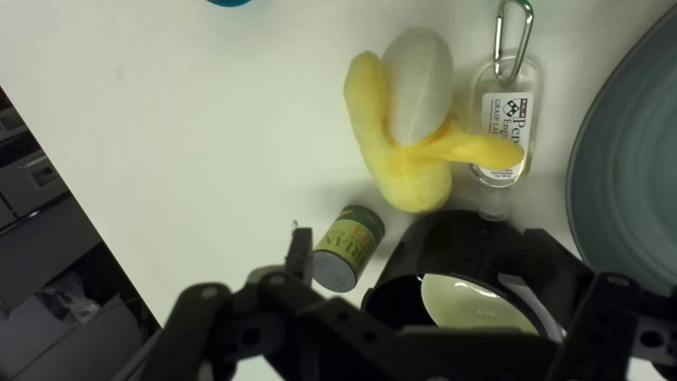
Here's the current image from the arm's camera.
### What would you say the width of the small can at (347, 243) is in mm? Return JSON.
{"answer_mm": 40}

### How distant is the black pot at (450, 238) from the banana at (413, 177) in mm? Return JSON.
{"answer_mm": 55}

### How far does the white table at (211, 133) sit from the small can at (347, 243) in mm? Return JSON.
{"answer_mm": 165}

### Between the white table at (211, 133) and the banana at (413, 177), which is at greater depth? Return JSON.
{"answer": "white table"}

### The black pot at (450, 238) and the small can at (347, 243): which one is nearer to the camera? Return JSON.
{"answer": "black pot"}

